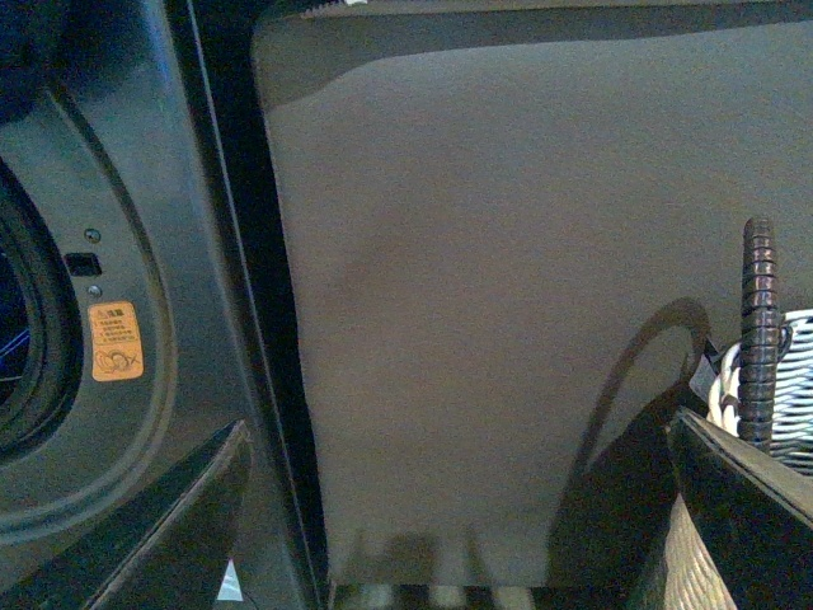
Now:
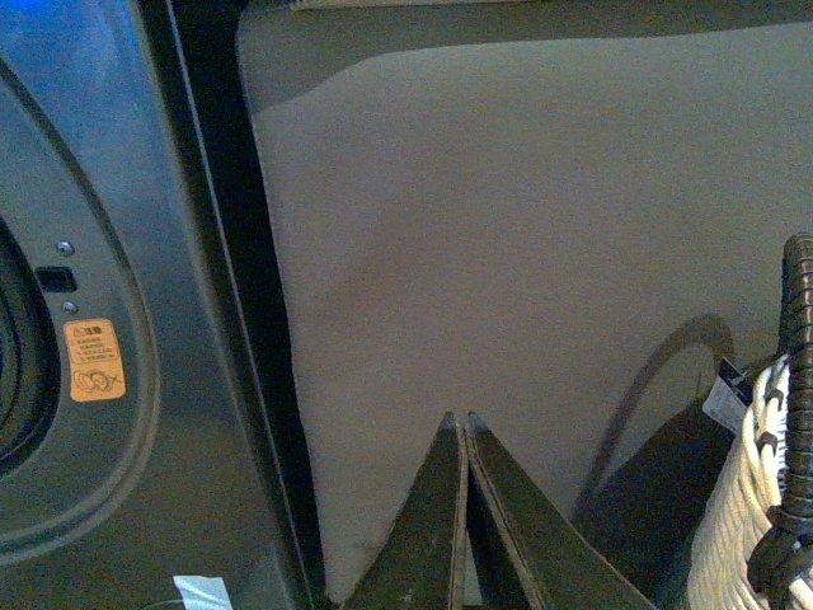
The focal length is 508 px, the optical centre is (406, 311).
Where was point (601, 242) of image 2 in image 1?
[587, 231]
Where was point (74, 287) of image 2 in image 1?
[99, 272]
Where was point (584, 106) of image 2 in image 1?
[570, 105]
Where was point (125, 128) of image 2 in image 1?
[150, 125]
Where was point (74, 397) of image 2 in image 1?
[95, 376]
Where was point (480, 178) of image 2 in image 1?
[475, 172]
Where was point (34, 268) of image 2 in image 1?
[64, 254]
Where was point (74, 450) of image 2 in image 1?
[94, 428]
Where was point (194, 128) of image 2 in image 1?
[213, 126]
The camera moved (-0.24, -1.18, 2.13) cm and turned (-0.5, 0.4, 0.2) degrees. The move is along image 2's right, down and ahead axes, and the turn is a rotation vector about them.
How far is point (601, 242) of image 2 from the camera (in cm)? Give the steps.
In image 1: (587, 231)
Lens distortion: small
Corrected for the turn = (587, 231) rotated by (0.5, -0.4, -0.2) degrees = (583, 226)
Shift in x = 583 - 601 = -18 px
Pixels from centre = 583 - 406 = 177 px
Depth = (focal length * move right - pixels from centre * move ahead) / shift = (508 * (-0.24) - 177 * 2.13) / (-18) = (-121.92 - 377.01) / (-18) = -498.93 / (-18) = 27.7 cm
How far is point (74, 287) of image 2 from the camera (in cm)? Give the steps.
In image 1: (99, 272)
Lens distortion: small
Corrected for the turn = (99, 272) rotated by (0.5, -0.4, -0.2) degrees = (94, 268)
Shift in x = 94 - 74 = 20 px
Pixels from centre = 94 - 406 = -312 px
Depth = (focal length * move right - pixels from centre * move ahead) / shift = (508 * (-0.24) - (-312) * 2.13) / 20 = (-121.92 - (-664.56)) / 20 = 542.64 / 20 = 27.1 cm
